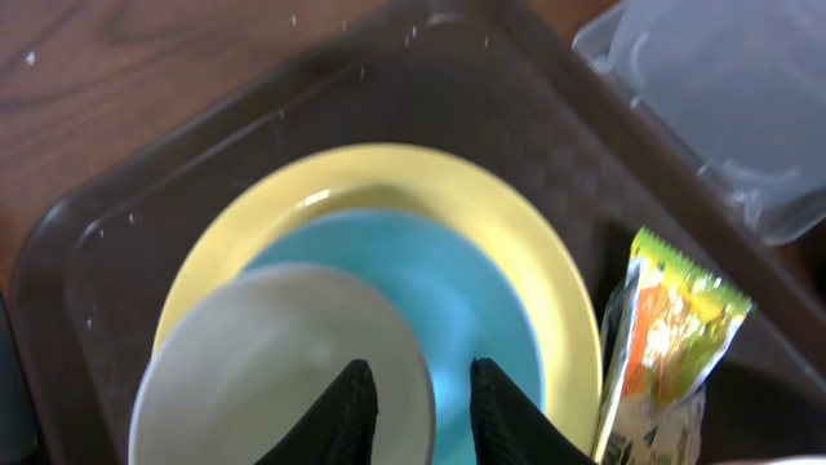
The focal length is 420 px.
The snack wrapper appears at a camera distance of 17 cm.
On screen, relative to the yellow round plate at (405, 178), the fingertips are lower.
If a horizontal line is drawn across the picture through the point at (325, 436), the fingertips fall above it.
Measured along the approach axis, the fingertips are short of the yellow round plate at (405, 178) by 12 cm.
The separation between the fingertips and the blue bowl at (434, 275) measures 7 cm.
